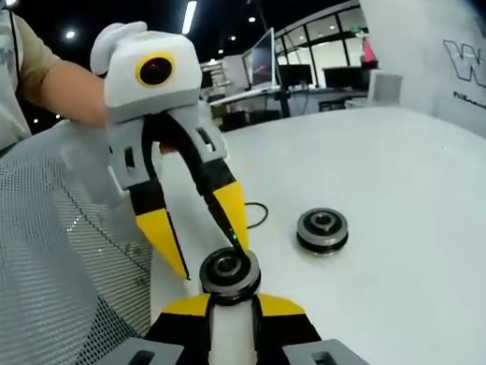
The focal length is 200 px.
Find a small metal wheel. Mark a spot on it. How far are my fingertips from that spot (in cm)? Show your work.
Where the fingertips would meet: at (238, 287), depth ≈ 12.5 cm
Small metal wheel: at (229, 272), depth ≈ 12.2 cm
Forward = object depth − fingertip depth = 12.2 − 12.5 = -0.3 cm
Right of the fingertips ≈ -0.6 cm
Down from the fingertips ≈ -1.3 cm
Straight-line distance = √(forward² + right² + down²) = √((-0.3)² + (-0.6)² + (-1.3)²) = 1.5 cm
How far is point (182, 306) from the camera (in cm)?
8.9
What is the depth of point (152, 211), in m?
0.121
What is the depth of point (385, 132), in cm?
36.5
